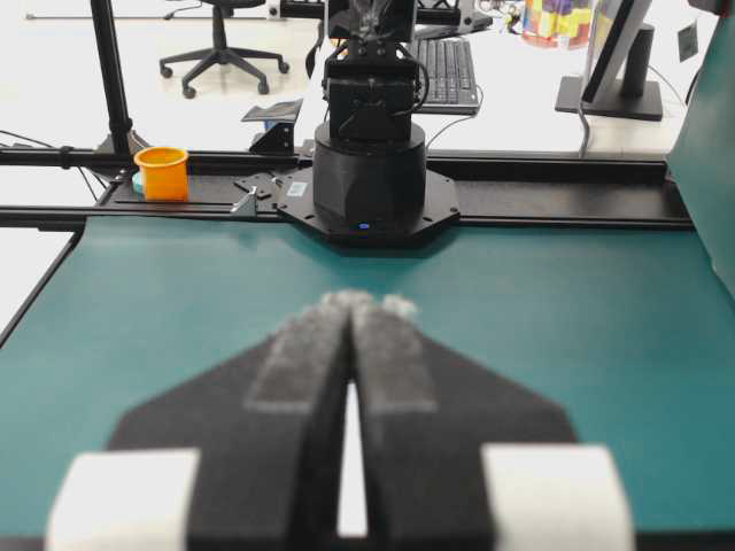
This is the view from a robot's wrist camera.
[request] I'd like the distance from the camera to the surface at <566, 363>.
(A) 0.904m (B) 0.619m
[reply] B
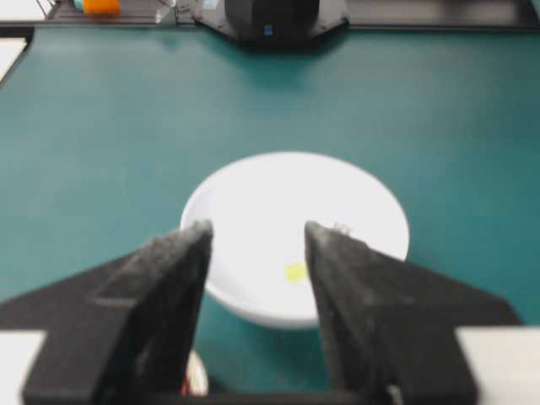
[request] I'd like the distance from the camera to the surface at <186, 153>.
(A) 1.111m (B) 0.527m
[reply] B
